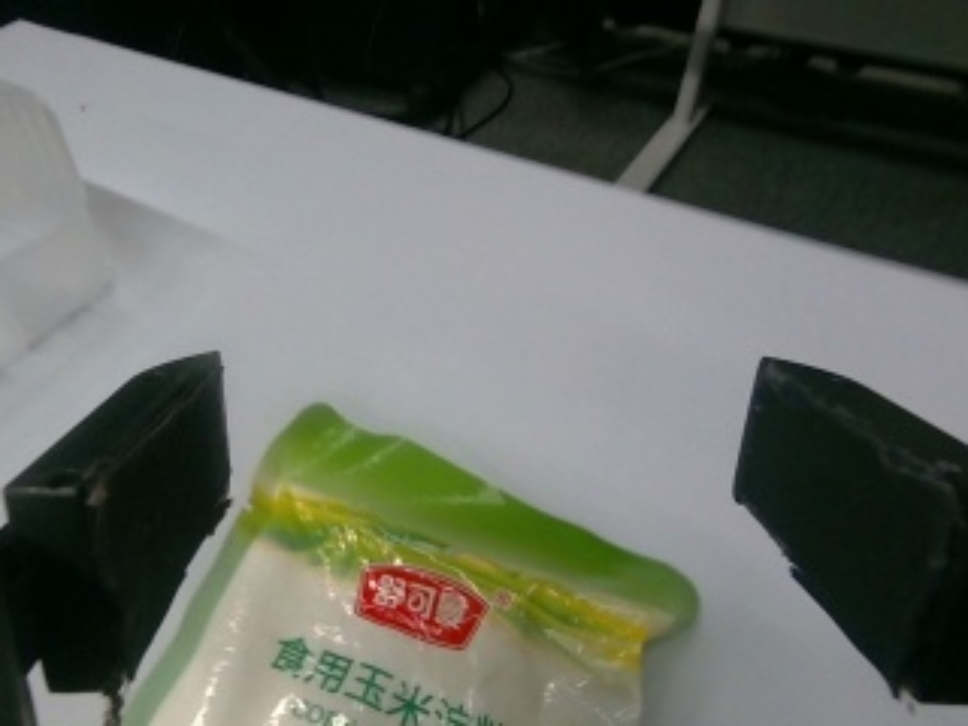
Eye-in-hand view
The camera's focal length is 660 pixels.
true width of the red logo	1.8 centimetres
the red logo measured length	3.8 centimetres
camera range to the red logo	19.9 centimetres
